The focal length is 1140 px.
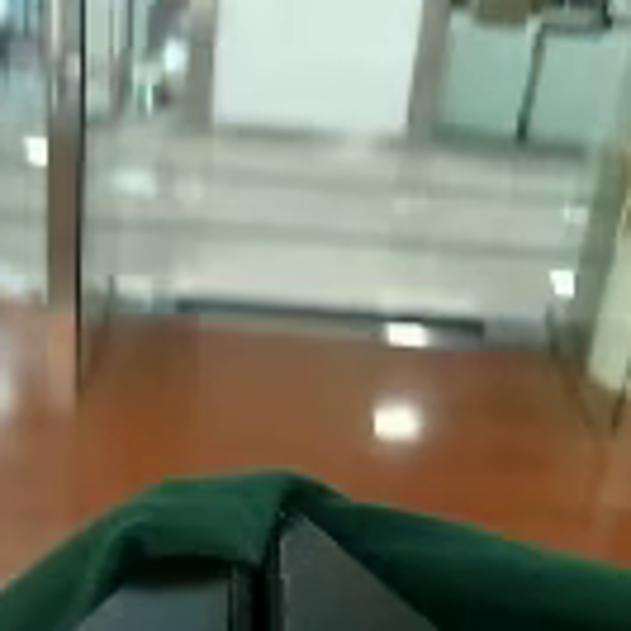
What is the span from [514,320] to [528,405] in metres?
0.176

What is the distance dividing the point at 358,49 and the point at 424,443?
48.4 cm

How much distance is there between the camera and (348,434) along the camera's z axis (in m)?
1.307

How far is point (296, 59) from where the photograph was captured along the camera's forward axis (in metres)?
1.403

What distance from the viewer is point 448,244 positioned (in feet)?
4.960

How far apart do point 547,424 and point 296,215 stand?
1.372 feet

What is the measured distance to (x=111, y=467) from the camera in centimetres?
119.7

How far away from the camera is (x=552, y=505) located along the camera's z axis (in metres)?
1.212

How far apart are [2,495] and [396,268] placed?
627 millimetres

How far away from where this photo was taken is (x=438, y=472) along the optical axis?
125.2 centimetres

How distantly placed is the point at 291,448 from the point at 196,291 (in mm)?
352

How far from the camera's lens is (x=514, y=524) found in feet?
3.853

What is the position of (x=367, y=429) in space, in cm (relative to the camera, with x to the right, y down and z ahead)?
(6.0, 13.2, 131.9)

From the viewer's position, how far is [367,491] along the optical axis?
1.202m

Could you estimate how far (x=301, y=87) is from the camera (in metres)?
1.419

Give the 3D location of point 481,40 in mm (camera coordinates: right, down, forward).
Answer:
(199, -331, 1397)

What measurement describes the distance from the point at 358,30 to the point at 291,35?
0.080 meters

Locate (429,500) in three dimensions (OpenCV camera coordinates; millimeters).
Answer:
(120, 195, 1200)
